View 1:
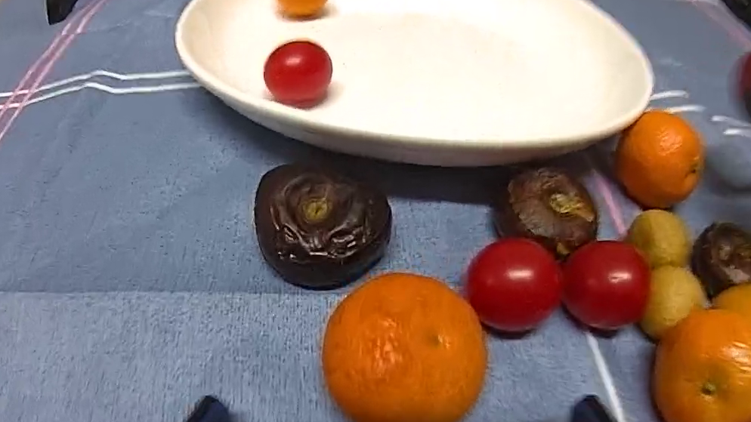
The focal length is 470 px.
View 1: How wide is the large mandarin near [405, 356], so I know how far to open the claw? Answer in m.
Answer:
0.042 meters
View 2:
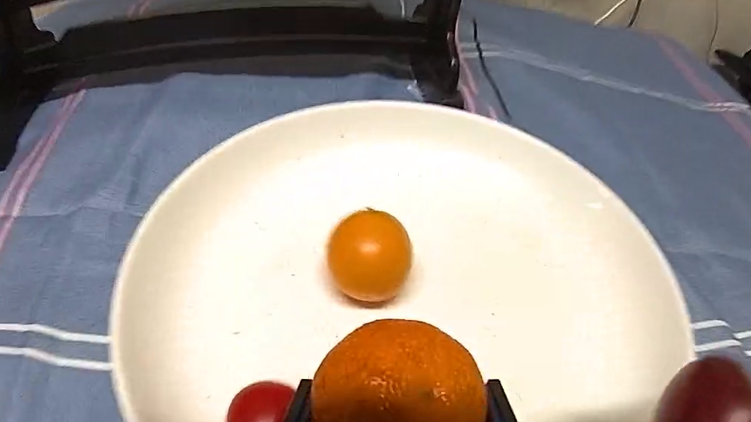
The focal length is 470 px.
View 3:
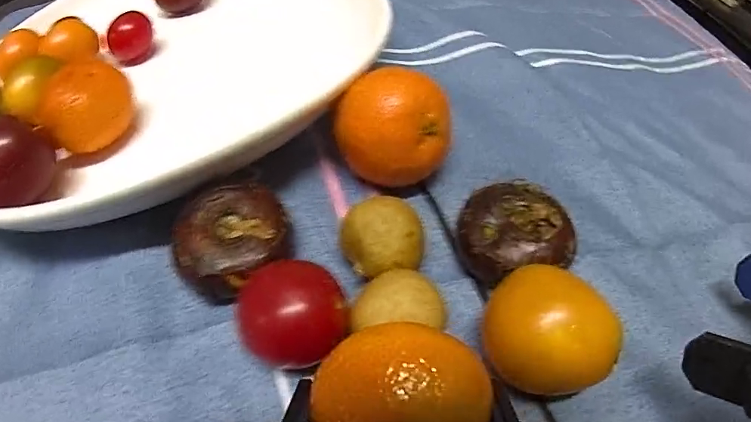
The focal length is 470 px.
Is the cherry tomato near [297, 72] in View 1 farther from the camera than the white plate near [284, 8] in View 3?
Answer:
no
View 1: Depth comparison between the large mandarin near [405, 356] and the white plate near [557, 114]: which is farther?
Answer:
the white plate
